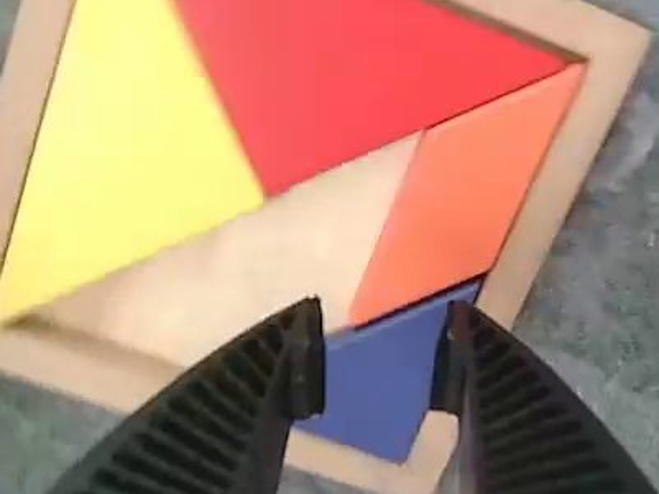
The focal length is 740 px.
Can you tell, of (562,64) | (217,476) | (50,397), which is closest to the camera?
(217,476)

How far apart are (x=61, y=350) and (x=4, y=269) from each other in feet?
0.076

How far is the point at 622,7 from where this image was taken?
0.160m

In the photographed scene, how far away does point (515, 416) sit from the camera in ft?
0.330

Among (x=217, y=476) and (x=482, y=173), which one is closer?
(x=217, y=476)

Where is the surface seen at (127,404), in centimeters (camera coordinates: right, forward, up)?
(-4.9, 18.5, -3.8)

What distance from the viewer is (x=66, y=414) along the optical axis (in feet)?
0.644

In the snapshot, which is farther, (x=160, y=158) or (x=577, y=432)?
(x=160, y=158)

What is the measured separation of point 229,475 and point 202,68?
0.094 metres

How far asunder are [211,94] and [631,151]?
9.7 centimetres

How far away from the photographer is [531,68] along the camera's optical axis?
0.509 feet

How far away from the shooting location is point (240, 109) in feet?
0.523

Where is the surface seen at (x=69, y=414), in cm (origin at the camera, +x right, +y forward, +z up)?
(-6.6, 19.6, -4.2)

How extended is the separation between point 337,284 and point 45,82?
0.078 m

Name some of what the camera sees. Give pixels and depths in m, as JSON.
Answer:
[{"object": "red triangle", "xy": [321, 38], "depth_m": 0.154}, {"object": "yellow triangle", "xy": [124, 150], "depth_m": 0.163}, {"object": "square wooden tray", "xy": [589, 87], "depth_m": 0.156}]

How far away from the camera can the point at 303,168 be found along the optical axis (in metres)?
0.163

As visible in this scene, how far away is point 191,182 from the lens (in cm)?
16.5

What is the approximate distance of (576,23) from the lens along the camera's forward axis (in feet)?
0.502
